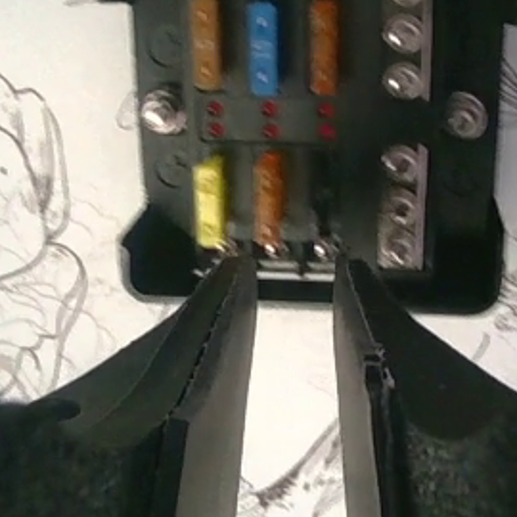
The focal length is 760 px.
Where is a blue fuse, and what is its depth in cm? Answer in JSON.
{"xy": [263, 12], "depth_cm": 15.5}
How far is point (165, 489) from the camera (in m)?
0.07
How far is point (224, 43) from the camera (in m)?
0.17
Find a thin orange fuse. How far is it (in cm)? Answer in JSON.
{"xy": [326, 12], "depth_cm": 15.7}
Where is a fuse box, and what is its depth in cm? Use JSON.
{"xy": [318, 66], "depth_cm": 15.9}
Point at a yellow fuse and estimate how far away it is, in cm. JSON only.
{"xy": [207, 175], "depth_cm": 16.8}
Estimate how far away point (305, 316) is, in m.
0.21
